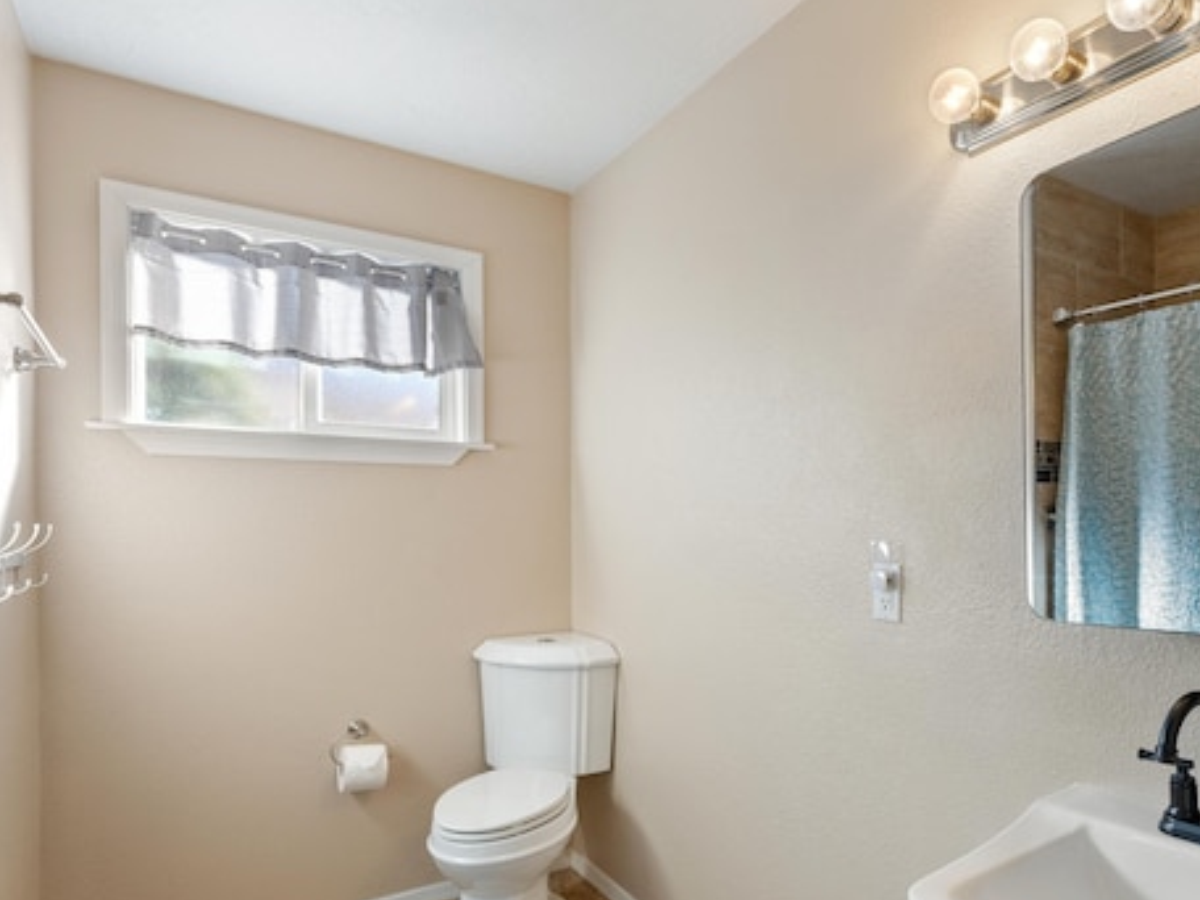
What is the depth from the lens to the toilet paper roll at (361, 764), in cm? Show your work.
Edges: (334, 767), (389, 767)
True span parallel to the image plane: about 16.5 cm
Apparent span = 389 - 334 = 55 px
Focal length: about 770 px
Distance = focal length * true span / apparent span = 770 * 16.5 / 55 = 231.0 cm
